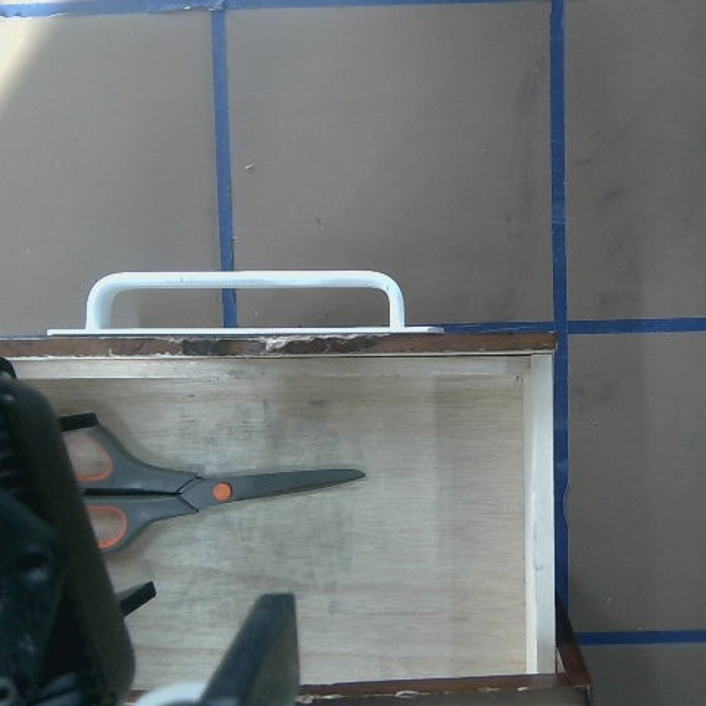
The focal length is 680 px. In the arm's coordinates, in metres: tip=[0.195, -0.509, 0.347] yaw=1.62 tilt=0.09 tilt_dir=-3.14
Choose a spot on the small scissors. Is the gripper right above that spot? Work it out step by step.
Small scissors: pixel (130, 493)
Spot straight below the gripper: (472, 449)
Offset right in the picture ≈ -0.190 m
Offset up in the picture ≈ -0.019 m
Picture right, in the arm's axes = (cos(yaw), sin(yaw)) = (cos(1.62), sin(1.62)) = (-0.049, 0.999)
Picture up, in the arm's axes = (-sin(yaw), cos(yaw)) = (-0.999, -0.049)
Move = offset right × picture right + offset up × picture up = -0.190 × (-0.049, 0.999) + (-0.019) × (-0.999, -0.049) = (0.028, -0.189) m
New position = tip + move = (0.195, -0.509) + (0.028, -0.189) = (0.223, -0.698) m
Distance to move = √(0.028² + (-0.189)²) = 0.191 m
Lined up (within 0.02 m)? 0.191 ≥ 0.02, so no
